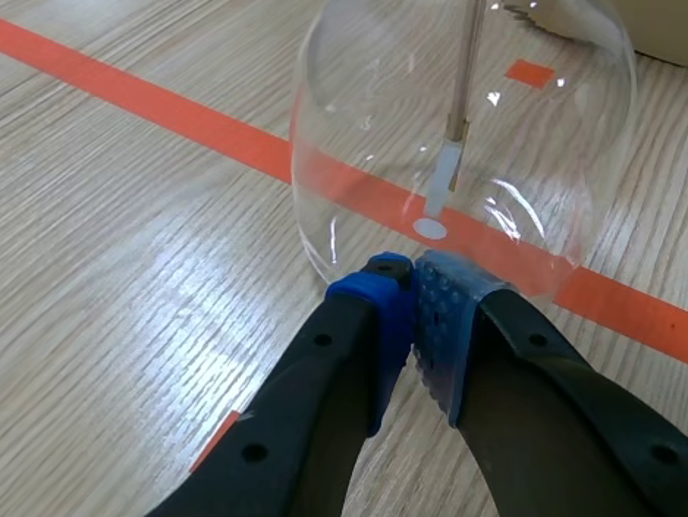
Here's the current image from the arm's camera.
Find the depth of the rod seen at <471, 35>.
(a) 57 millimetres
(b) 123 millimetres
(b) 123 millimetres
what depth is pixel <285, 228> at
(a) 327 millimetres
(b) 206 millimetres
(c) 521 millimetres
(b) 206 millimetres
Tell me the distance from the viewpoint to pixel <628, 500>.
(a) 72 millimetres
(b) 48 millimetres
(c) 159 millimetres
(d) 107 millimetres
(a) 72 millimetres
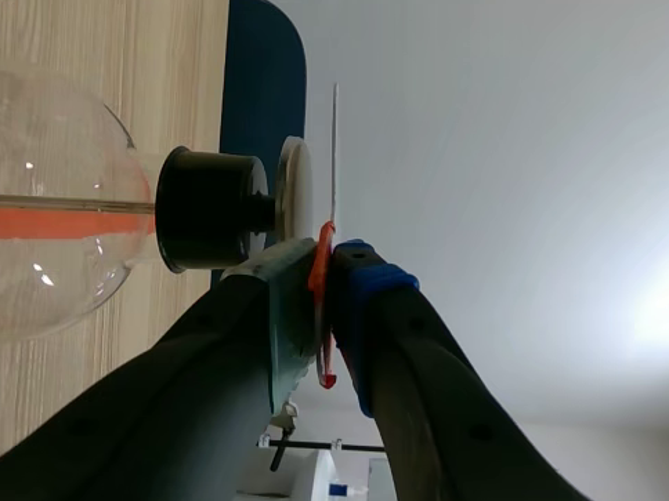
Find the depth of pixel <608, 467>.
(a) 971 millimetres
(b) 2371 millimetres
(c) 3704 millimetres
(d) 1518 millimetres
(b) 2371 millimetres
what depth is pixel <22, 283> at
(a) 157 millimetres
(b) 79 millimetres
(a) 157 millimetres
Tell me the distance from the viewpoint to the metal cap seen at <293, 192>.
(a) 150 millimetres
(b) 69 millimetres
(a) 150 millimetres
